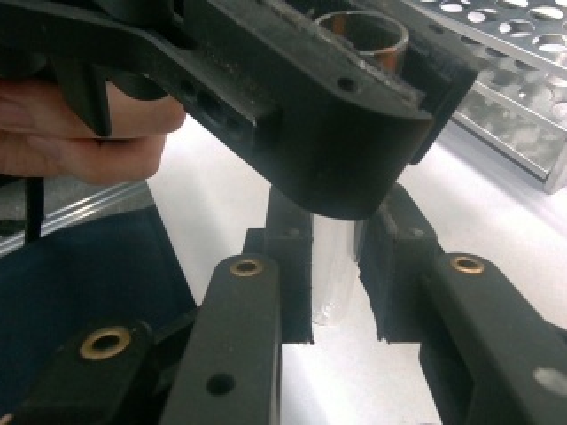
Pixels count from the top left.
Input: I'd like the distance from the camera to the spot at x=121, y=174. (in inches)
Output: Its depth is about 5.8 inches.
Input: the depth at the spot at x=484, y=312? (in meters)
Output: Depth: 0.059 meters.
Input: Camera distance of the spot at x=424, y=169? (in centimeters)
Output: Looks like 25.0 centimeters.
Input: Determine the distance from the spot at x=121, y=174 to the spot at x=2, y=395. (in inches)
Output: roughly 7.2 inches
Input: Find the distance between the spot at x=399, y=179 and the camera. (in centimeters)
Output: Looks like 24.7 centimeters.
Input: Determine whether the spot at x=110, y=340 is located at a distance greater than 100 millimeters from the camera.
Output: No.
